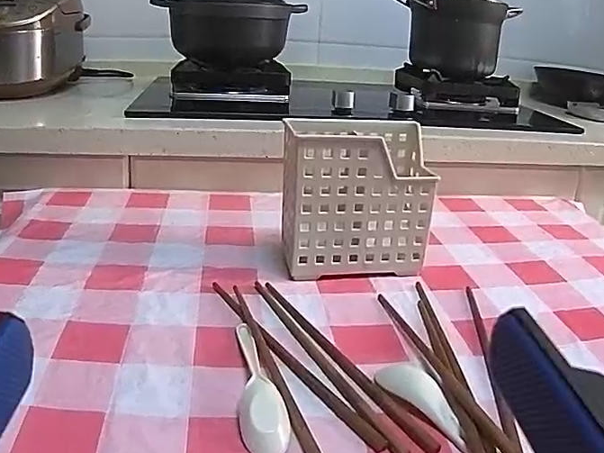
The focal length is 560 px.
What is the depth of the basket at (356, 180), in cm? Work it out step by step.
Physical size ≈ 14.9 cm
Opposite edges: (283, 199), (433, 201)
Size in the image = √((433 − 283)² + (201 − 199)²) = 150 px
Distance from the camera = focal length × physical size ÷ size in the image = 560 × 14.9 ÷ 150 = 55.6 cm
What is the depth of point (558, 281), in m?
0.54
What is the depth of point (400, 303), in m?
0.50
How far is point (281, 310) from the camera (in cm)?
47.6
